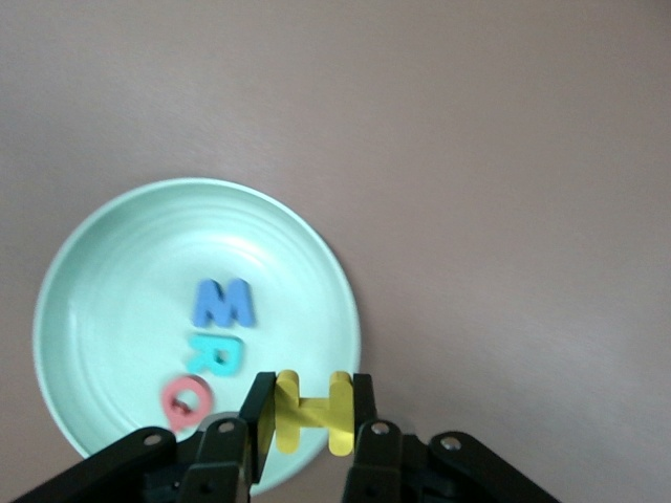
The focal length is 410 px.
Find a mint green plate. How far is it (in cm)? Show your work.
Location: (115, 329)
Endpoints: (34, 340), (339, 265)
Apparent size = sqrt((339 - 34)**2 + (340 - 265)**2) = 314 px
Actual size ~ 19.4 cm
Depth = focal length * actual size / apparent size = 410 * 19.4 / 314 = 25.3 cm
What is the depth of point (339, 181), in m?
0.271
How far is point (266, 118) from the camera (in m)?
0.272
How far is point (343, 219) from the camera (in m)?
0.271
